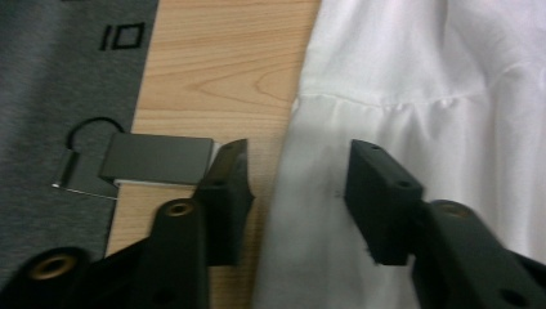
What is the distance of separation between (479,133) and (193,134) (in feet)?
0.47

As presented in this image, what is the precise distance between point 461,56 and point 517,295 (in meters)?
0.15

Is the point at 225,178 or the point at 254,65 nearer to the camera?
the point at 225,178

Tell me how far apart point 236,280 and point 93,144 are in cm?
86.5

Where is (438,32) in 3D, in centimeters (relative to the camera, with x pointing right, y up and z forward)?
(9.7, 7.2, 16.3)

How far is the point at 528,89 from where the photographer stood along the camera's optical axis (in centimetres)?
13.7

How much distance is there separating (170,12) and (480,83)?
7.05 inches

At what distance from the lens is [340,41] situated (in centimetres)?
15.7

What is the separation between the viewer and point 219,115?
5.60 inches

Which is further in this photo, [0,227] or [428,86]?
[0,227]

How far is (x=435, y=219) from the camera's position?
6.6 cm

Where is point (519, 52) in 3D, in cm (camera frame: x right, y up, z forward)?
(12.9, 5.4, 14.5)

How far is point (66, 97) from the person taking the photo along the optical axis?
0.89 metres

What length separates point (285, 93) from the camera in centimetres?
14.6

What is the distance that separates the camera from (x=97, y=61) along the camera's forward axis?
938mm

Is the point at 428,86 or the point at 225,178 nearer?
the point at 225,178

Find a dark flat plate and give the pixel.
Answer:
(159, 159)

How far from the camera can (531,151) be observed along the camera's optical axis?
0.13 meters
